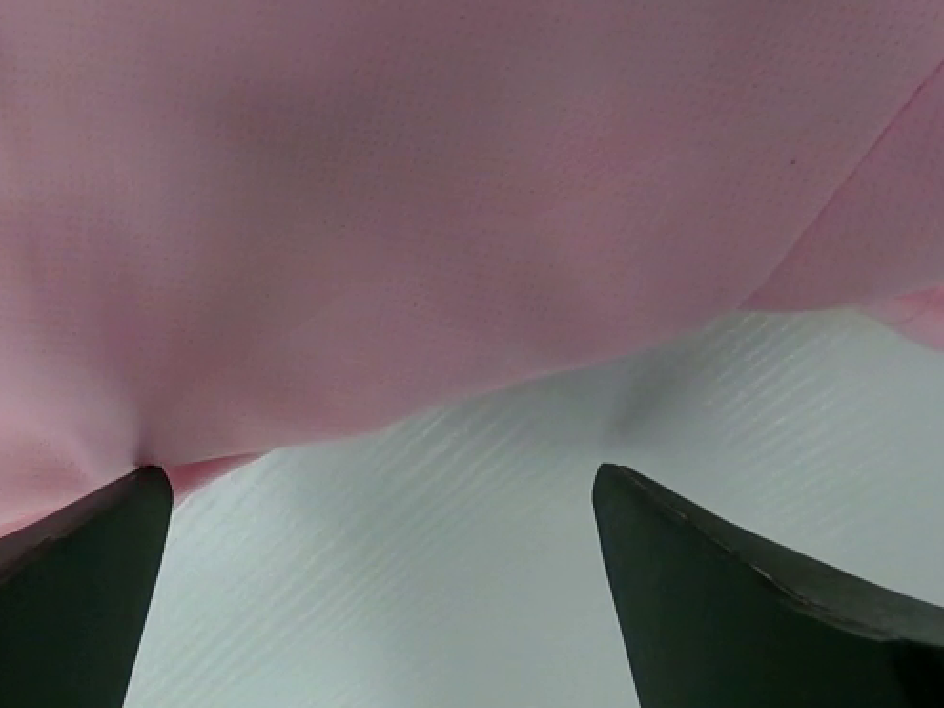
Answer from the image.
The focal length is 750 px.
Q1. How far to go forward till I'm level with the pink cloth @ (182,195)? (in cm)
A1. 2.3 centimetres

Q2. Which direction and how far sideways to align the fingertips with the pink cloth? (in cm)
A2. left 3.3 centimetres

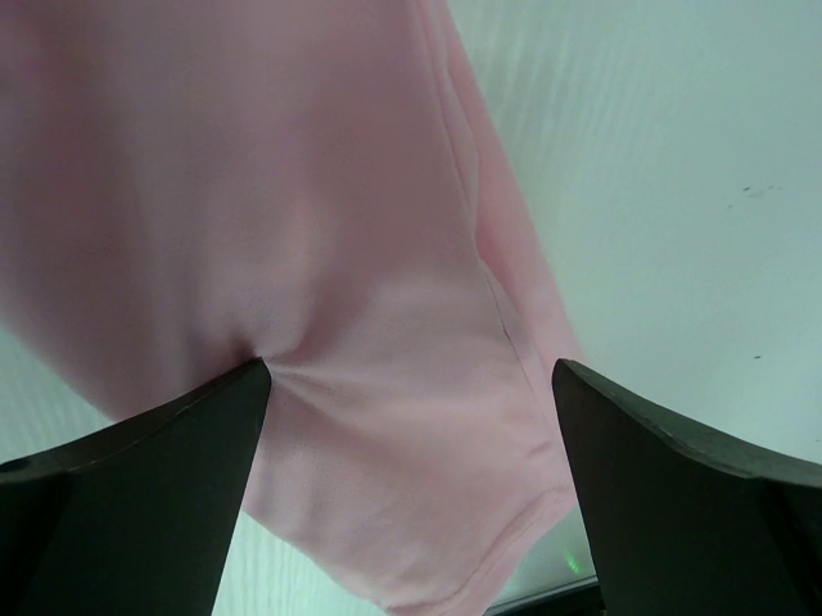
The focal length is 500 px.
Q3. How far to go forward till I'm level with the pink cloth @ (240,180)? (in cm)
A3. 1.9 centimetres

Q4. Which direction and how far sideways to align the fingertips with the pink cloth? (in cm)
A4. left 4.0 centimetres

